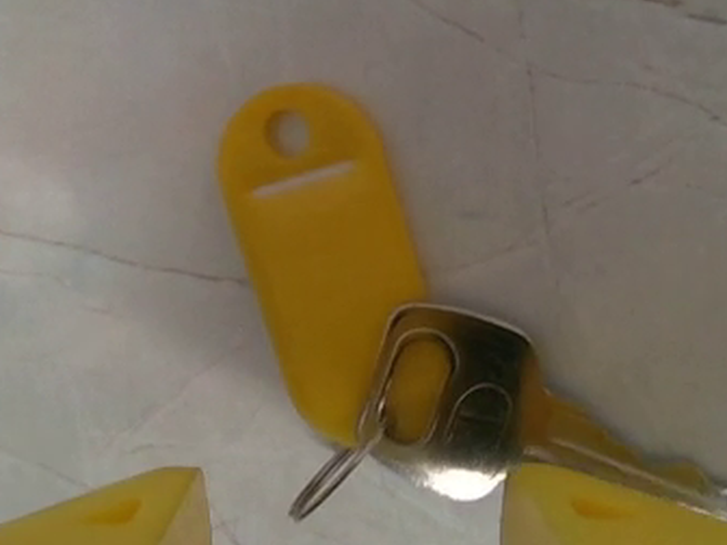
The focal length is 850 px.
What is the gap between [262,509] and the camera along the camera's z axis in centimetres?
12.5

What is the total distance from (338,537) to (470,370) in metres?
0.03

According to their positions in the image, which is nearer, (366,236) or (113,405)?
(366,236)

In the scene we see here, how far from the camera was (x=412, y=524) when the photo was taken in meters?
0.12

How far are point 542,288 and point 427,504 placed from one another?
3.4 cm

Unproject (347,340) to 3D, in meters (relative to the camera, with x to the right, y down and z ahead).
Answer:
(-0.002, 0.009, 0.110)

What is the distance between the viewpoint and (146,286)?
12.0cm

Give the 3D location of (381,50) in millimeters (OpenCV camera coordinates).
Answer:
(2, -27, 101)

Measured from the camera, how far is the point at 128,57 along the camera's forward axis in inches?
4.36

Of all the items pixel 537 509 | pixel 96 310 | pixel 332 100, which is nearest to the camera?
pixel 537 509

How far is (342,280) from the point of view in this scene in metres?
0.11

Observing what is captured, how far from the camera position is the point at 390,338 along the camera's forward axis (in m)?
0.11

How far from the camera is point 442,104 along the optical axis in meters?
0.10

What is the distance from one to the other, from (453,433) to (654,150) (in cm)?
4.2

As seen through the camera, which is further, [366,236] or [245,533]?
[245,533]

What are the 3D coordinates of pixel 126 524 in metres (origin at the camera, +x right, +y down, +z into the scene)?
(-0.021, 0.023, 0.079)

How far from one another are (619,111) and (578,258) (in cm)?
1.8

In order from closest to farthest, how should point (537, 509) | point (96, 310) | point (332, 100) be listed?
point (537, 509)
point (332, 100)
point (96, 310)

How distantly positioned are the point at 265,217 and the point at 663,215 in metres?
0.05

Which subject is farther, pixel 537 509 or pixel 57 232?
pixel 57 232

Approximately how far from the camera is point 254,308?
116 millimetres

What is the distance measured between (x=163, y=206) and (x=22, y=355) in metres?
0.04

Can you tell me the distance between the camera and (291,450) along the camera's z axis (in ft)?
0.40
